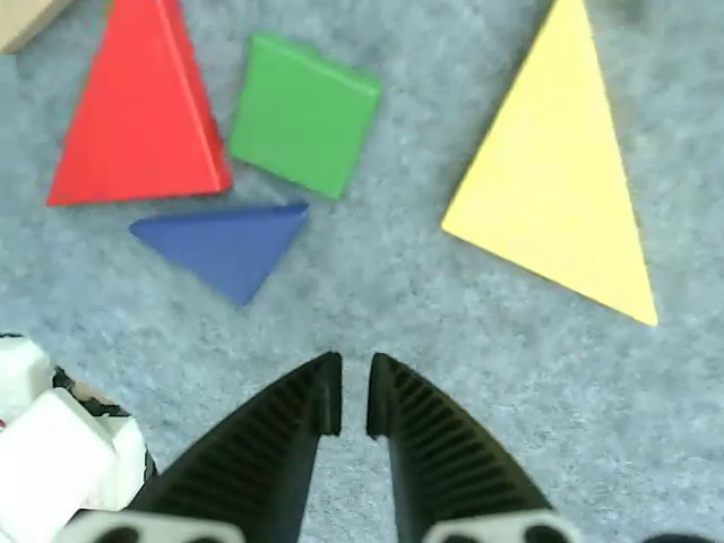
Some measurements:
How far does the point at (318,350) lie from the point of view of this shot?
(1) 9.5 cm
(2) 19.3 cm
2
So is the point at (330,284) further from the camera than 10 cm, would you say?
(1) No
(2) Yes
2
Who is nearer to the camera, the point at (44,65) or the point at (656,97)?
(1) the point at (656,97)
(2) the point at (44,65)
1
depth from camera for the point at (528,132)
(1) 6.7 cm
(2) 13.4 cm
2
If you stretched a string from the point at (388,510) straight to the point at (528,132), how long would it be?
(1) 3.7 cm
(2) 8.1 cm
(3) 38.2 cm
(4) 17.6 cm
4
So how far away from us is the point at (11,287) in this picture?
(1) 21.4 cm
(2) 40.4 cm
1
